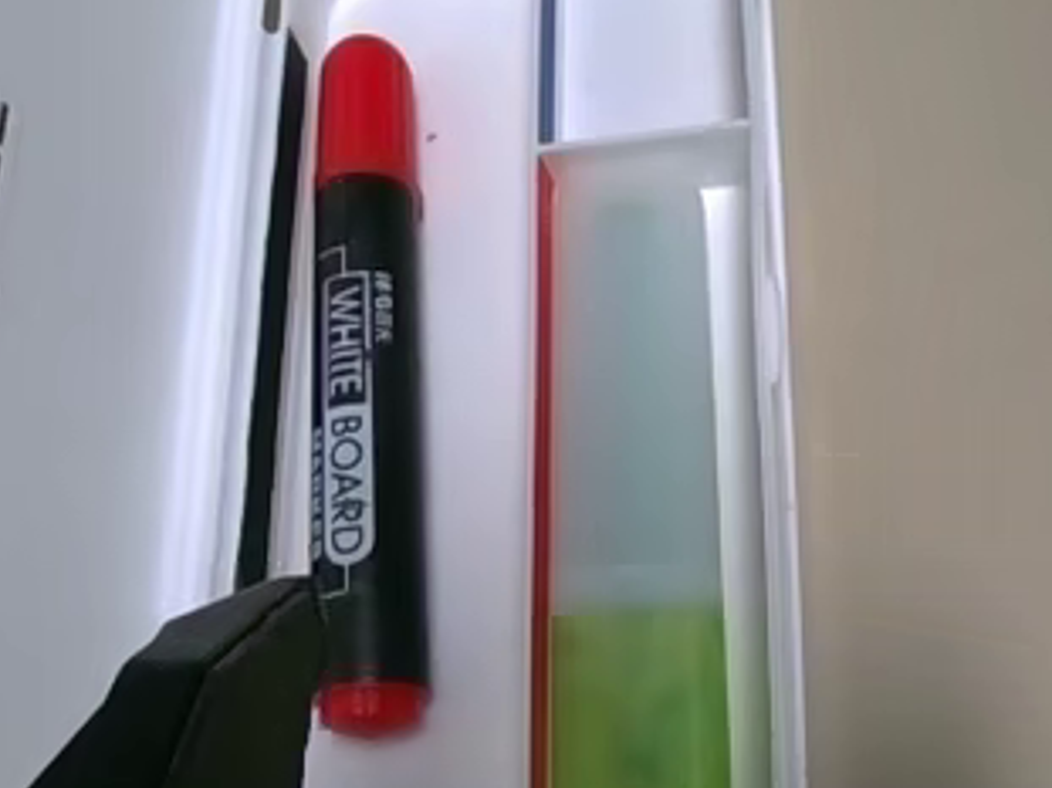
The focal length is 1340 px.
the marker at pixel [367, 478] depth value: 206 millimeters
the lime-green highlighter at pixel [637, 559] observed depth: 200 millimeters
